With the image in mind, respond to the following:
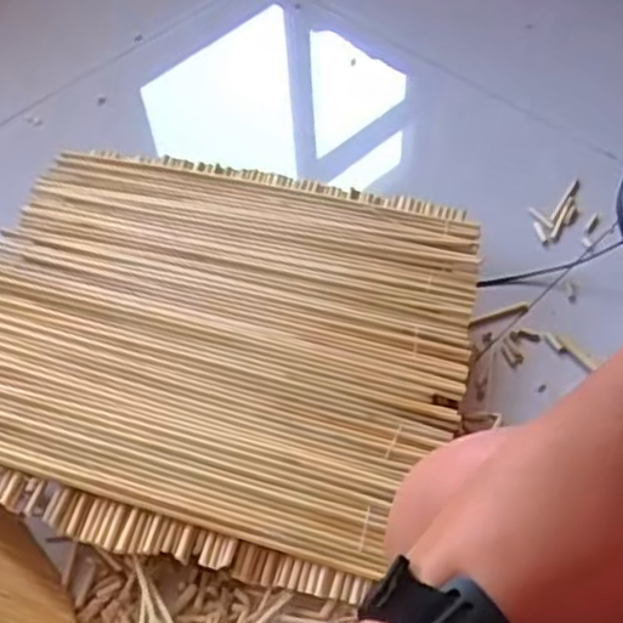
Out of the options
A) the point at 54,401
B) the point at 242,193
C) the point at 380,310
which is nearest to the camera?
the point at 54,401

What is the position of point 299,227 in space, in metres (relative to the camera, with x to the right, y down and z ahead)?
(-0.014, -0.101, 1.049)

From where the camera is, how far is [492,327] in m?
1.056

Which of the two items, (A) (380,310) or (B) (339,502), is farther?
(A) (380,310)

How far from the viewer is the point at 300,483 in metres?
0.865

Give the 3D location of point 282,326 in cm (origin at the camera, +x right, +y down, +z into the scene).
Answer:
(-3.2, 1.7, 96.9)

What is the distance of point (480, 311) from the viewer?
1.101m

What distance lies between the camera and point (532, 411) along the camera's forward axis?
0.969 metres

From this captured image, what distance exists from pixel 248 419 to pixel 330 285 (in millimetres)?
195

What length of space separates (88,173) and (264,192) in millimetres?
224

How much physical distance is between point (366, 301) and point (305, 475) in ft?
0.740

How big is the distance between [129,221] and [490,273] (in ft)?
1.504

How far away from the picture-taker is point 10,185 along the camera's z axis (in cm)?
136.4

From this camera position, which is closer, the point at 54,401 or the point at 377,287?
the point at 54,401

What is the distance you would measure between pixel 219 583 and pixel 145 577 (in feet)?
0.240

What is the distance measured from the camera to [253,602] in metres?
0.840

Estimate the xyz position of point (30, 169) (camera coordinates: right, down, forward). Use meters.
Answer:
(-0.436, -0.219, 1.371)

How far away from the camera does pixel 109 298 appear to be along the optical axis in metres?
0.981

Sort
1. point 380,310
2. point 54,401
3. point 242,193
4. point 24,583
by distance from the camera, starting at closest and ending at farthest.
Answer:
point 24,583 < point 54,401 < point 380,310 < point 242,193

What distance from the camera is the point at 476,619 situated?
28.3 cm

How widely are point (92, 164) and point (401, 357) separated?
0.471 metres

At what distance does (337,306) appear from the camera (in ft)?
3.230
